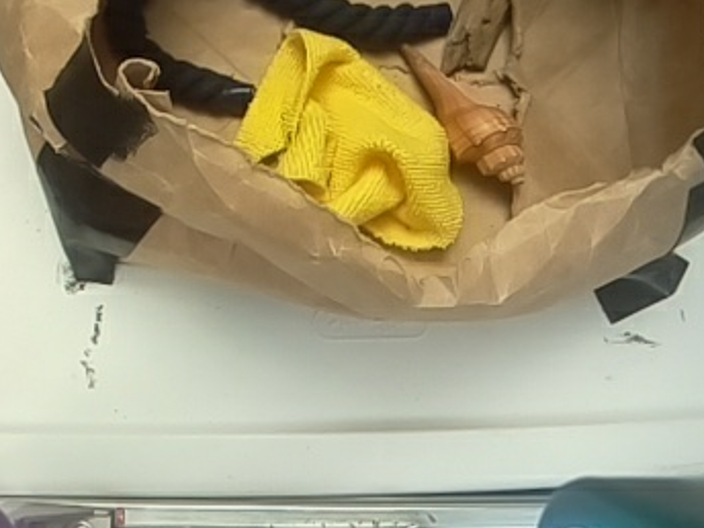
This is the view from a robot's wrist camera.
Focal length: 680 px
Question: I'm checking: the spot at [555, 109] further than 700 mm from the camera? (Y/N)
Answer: N

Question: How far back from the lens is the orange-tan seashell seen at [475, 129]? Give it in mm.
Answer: about 277 mm

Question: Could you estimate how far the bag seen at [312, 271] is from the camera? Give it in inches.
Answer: about 6.9 in

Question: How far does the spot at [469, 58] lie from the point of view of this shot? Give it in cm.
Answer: about 30.6 cm

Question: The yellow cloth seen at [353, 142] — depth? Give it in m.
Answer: about 0.265 m

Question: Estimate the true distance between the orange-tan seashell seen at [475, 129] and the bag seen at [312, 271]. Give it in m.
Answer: about 0.131 m

